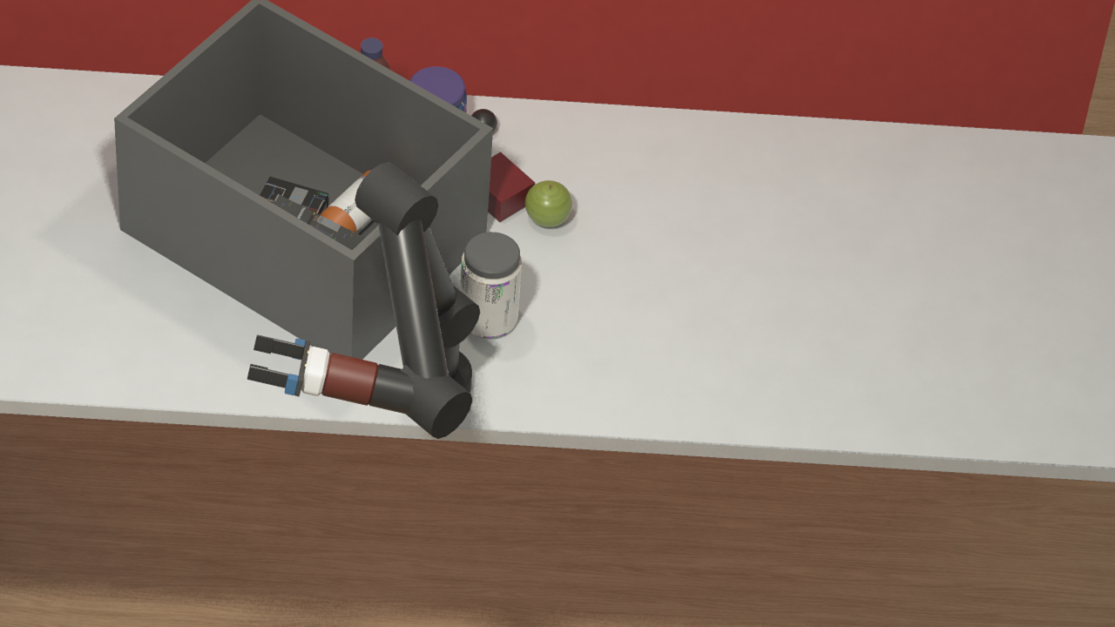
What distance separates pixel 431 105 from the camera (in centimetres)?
470.3

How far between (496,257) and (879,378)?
0.541m

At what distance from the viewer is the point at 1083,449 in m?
4.655

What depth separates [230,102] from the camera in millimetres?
4871

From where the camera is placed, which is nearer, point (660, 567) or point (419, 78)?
point (419, 78)

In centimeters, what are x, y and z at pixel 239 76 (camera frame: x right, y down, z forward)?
(-43.8, -32.7, 485.7)

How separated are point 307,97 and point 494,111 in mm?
287

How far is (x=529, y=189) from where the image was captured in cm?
485.7

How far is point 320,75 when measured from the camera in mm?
4815

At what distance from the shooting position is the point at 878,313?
188.64 inches

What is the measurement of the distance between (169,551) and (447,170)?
1062 mm

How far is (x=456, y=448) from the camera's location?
5.569 metres

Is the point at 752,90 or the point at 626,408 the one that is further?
the point at 752,90

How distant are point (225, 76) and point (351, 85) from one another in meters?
0.179

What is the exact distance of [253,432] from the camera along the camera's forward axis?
5566 millimetres

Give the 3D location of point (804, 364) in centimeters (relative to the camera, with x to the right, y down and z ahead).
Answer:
(33.1, 6.8, 472.4)

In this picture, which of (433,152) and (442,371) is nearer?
(442,371)
